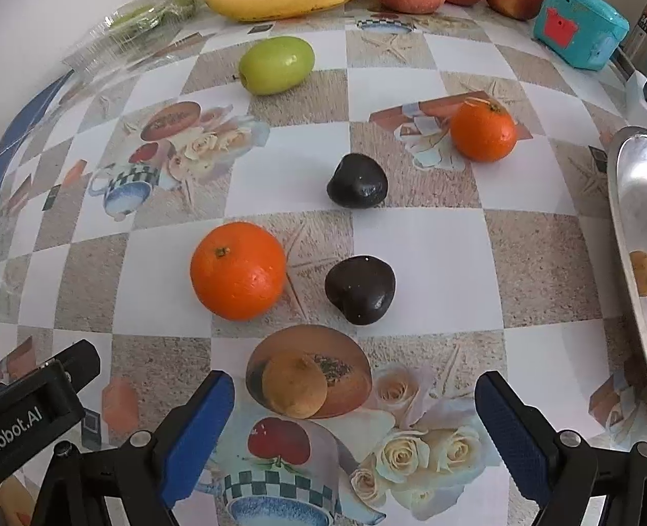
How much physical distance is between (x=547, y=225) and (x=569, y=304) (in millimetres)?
44

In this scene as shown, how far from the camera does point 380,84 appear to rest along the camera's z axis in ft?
0.595

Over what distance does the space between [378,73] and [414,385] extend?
7.77 inches

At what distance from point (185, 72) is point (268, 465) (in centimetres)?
29.5

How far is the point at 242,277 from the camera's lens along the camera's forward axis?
4.32 inches

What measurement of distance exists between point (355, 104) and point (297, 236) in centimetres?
9.7

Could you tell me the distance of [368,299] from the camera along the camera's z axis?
113 mm

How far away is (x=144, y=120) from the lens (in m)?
0.202

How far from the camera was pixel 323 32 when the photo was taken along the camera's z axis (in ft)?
0.703

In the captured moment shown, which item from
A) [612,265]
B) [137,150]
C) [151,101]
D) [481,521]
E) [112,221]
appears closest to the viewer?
[481,521]

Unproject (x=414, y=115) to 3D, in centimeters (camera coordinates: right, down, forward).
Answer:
(5.3, -9.1, 16.8)

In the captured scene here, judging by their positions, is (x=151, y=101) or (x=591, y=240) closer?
(x=591, y=240)

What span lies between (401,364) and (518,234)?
89mm

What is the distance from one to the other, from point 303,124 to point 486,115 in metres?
0.104

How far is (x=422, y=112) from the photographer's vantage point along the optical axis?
0.169 metres

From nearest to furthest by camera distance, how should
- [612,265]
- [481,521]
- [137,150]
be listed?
[481,521], [612,265], [137,150]

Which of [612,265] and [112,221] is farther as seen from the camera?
[112,221]

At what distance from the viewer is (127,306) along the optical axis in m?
0.145

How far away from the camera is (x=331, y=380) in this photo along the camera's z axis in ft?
0.397

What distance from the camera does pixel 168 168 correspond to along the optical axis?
0.175 metres

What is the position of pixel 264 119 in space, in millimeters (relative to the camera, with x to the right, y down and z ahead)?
(-39, -91, 180)

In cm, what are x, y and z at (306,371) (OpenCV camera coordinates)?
(-0.7, 3.9, 10.8)
